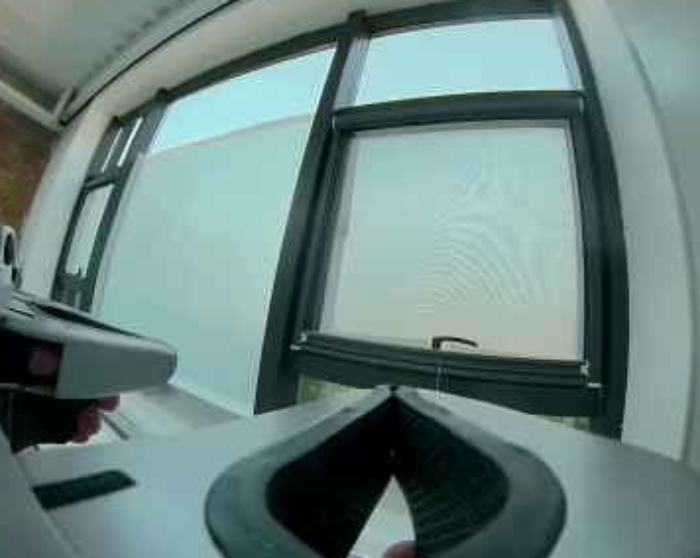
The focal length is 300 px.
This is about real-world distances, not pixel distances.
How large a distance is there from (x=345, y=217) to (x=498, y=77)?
78.4cm

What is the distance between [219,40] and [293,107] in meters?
0.811

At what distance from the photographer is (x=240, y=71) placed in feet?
4.918

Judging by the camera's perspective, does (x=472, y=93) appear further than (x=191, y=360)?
No

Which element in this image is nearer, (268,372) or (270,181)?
(268,372)

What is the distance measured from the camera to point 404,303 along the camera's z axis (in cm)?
86.5

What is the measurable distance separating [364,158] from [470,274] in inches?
22.44

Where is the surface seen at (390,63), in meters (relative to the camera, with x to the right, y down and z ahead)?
(0.153, -0.936, 1.083)

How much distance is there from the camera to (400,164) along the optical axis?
3.147 ft

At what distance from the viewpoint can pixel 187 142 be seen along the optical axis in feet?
5.209

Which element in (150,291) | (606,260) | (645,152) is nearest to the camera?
(645,152)

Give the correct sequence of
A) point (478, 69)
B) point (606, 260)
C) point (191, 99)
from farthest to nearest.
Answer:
point (191, 99), point (478, 69), point (606, 260)

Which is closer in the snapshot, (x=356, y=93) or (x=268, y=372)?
(x=268, y=372)

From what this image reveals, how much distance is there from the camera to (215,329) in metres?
1.153

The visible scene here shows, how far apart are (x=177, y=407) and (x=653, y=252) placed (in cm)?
171.4

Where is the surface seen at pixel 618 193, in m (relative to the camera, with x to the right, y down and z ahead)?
(0.673, -0.203, 0.545)

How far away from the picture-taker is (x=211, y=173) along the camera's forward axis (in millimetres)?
1366

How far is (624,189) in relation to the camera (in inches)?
20.45

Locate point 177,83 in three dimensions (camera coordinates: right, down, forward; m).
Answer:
(-1.316, -1.382, 1.787)

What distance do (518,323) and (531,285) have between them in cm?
11.0

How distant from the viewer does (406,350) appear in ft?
2.562

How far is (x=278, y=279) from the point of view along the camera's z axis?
93.0cm

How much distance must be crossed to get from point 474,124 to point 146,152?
85.81 inches
